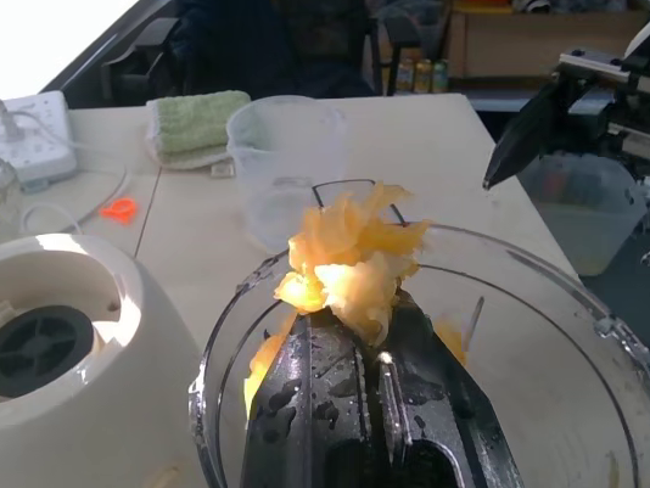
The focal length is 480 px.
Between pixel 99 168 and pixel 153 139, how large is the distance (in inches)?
2.91

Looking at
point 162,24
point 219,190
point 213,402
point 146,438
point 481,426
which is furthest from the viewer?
point 162,24

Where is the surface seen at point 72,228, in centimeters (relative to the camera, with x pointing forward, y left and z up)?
(45.8, 25.0, 1.6)

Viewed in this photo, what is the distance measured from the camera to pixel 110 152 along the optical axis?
562 millimetres

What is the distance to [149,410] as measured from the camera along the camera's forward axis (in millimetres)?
189

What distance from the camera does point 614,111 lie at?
0.24 metres

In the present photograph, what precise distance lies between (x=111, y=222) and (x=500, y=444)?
47.3 cm

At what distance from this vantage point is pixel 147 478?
0.644 feet

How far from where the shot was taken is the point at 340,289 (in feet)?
0.26

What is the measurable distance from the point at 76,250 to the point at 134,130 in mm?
431

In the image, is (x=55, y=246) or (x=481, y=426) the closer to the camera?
(x=481, y=426)

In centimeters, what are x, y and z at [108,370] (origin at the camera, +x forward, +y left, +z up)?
(17.2, 8.1, -4.7)

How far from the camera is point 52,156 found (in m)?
0.50

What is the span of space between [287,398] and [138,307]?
0.487 ft

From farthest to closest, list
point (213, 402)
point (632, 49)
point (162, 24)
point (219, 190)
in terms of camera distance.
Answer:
point (162, 24) > point (219, 190) > point (632, 49) > point (213, 402)

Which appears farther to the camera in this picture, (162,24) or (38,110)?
(162,24)

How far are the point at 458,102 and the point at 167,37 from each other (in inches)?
26.56

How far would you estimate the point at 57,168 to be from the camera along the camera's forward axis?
50.4cm

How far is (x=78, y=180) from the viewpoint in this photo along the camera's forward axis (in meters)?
0.52

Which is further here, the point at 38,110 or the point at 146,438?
the point at 38,110

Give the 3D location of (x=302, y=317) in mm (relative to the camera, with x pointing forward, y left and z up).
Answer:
(80, 4, -12)

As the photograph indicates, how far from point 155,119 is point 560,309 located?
0.50m

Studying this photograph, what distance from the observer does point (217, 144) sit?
54.0 centimetres
